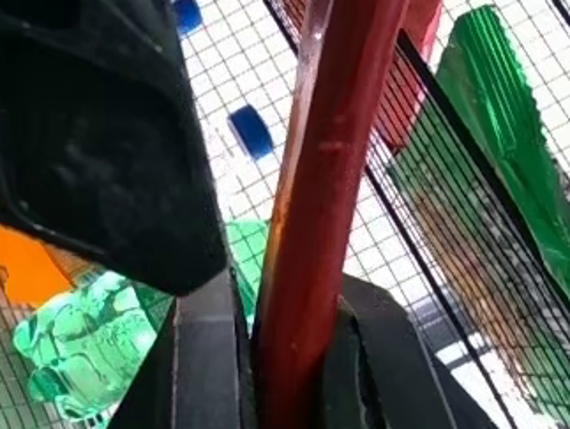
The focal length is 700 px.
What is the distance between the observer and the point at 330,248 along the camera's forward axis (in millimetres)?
71

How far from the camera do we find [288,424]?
7.5 cm

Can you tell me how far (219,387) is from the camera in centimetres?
6.8

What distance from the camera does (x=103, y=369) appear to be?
32.4 centimetres

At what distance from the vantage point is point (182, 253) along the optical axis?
6.2cm

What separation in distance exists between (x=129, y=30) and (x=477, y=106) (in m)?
0.173

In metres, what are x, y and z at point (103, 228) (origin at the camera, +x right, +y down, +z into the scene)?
(-0.016, 0.001, 0.058)

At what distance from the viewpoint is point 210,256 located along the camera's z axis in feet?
0.206

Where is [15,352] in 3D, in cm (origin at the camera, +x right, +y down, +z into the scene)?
(-12.7, 6.5, 31.4)

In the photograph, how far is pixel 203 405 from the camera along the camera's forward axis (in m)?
0.066

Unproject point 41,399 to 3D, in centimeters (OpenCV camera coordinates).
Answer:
(-11.5, 8.8, 31.9)

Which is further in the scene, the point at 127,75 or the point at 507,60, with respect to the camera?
the point at 507,60

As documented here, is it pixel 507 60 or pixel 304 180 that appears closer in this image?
pixel 304 180

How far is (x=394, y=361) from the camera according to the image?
7.5cm

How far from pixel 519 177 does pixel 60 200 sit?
17.1cm

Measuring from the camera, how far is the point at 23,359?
12.59 inches

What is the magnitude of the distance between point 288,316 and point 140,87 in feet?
0.097

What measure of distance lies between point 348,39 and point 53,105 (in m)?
0.029

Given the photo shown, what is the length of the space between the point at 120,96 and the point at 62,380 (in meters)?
0.301
